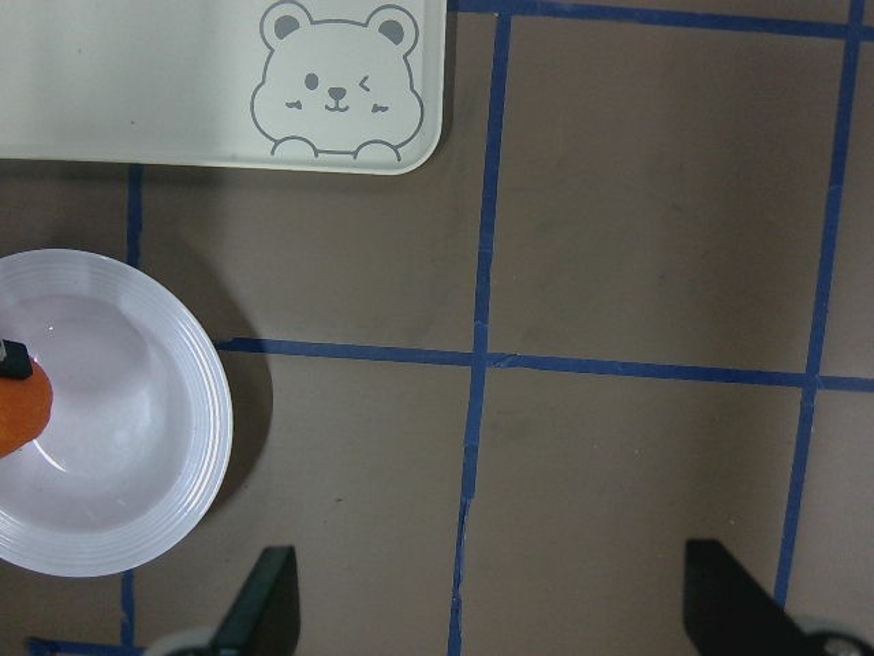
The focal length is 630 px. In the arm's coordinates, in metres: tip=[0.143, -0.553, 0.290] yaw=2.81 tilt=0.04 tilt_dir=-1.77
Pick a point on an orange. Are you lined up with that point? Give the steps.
Orange: at (25, 399)
Where the gripper would land: (461, 389)
Error right in the picture ≈ -0.255 m
Error up in the picture ≈ 0.012 m
Picture right, in the arm's axes = (cos(yaw), sin(yaw)) = (cos(2.81), sin(2.81)) = (-0.946, 0.326)
Picture up, in the arm's axes = (-sin(yaw), cos(yaw)) = (-0.326, -0.946)
Move = error right × picture right + error up × picture up = -0.255 × (-0.946, 0.326) + 0.012 × (-0.326, -0.946) = (0.237, -0.094) m
Goal = tip + move = (0.143, -0.553) + (0.237, -0.094) = (0.380, -0.647) m
Distance to move = √(0.237² + (-0.094)²) = 0.255 m
Lined up (within 0.02 m)? 0.255 ≥ 0.02, so no
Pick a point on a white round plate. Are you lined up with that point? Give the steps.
White round plate: at (119, 477)
Where the gripper would land: (461, 389)
Error right in the picture ≈ -0.244 m
Error up in the picture ≈ -0.057 m
Picture right, in the arm's axes = (cos(yaw), sin(yaw)) = (cos(2.81), sin(2.81)) = (-0.946, 0.326)
Picture up, in the arm's axes = (-sin(yaw), cos(yaw)) = (-0.326, -0.946)
Move = error right × picture right + error up × picture up = -0.244 × (-0.946, 0.326) + (-0.057) × (-0.326, -0.946) = (0.249, -0.026) m
Goal = tip + move = (0.143, -0.553) + (0.249, -0.026) = (0.392, -0.579) m
Distance to move = √(0.249² + (-0.026)²) = 0.250 m
Lined up (within 0.02 m)? 0.250 ≥ 0.02, so no
